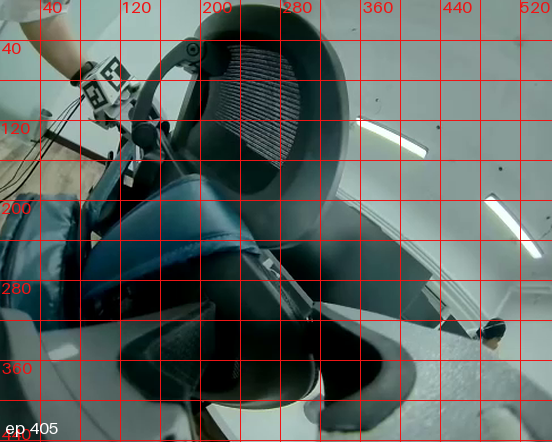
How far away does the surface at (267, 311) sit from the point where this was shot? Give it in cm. Its depth is about 8.9 centimeters.
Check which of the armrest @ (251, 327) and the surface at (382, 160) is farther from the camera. The farther one is the surface at (382, 160).
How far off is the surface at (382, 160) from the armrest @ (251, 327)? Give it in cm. Around 323.8 centimeters.
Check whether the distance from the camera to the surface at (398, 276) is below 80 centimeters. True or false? True.
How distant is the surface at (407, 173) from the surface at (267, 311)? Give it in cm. Straight line: 315.9 centimeters.
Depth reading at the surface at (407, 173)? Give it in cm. Looks like 232.0 centimeters.
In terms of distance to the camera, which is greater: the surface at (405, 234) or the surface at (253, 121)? Farther: the surface at (405, 234)
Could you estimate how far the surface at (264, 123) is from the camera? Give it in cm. About 13.5 centimeters from the camera.
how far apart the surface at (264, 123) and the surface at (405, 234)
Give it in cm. It's about 300.9 centimeters.
